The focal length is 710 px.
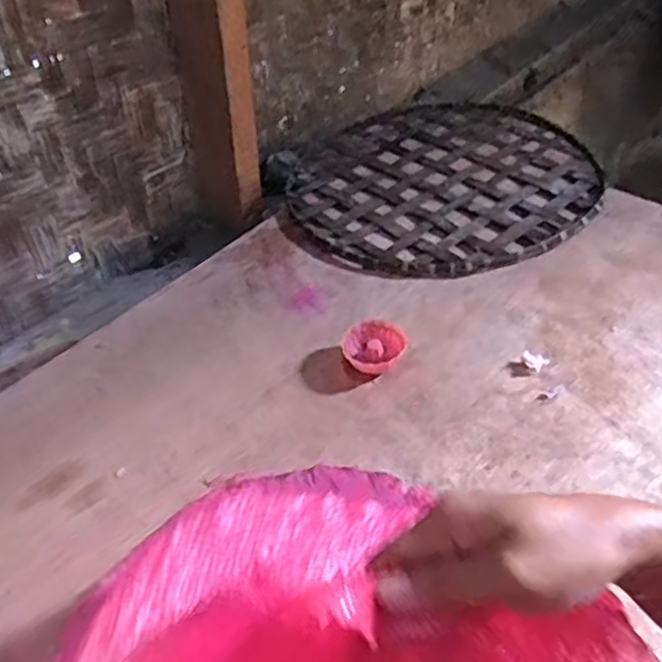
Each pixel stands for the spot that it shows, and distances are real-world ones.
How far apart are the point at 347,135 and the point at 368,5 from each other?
0.220 meters

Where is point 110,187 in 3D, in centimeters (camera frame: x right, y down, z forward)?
(-28.2, -18.3, 90.2)

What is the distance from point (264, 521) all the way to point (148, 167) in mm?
592

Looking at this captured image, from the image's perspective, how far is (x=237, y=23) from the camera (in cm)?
80.3

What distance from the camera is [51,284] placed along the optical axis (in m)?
0.895

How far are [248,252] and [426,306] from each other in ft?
0.764

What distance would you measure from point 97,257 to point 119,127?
173 millimetres

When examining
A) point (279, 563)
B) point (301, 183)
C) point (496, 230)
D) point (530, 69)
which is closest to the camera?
point (279, 563)

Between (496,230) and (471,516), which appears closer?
(471,516)

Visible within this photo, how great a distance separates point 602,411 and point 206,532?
373 millimetres

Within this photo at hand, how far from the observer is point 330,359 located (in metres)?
0.705

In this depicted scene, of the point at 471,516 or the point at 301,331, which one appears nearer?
the point at 471,516

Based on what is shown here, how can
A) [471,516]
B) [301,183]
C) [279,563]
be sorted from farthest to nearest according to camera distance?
1. [301,183]
2. [279,563]
3. [471,516]

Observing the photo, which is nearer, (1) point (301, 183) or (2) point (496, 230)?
(2) point (496, 230)

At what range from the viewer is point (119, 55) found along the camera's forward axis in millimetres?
821

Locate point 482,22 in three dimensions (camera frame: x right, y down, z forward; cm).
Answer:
(28.5, -58.1, 132.8)

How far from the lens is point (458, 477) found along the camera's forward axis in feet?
1.970

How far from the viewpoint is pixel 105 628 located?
40.8 cm

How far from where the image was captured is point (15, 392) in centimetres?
69.7

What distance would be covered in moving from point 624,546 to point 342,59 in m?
0.954

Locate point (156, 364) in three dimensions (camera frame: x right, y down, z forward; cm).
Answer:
(-17.9, 3.4, 72.2)

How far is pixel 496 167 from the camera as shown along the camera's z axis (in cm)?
92.9

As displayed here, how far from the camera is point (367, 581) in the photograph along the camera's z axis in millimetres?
320
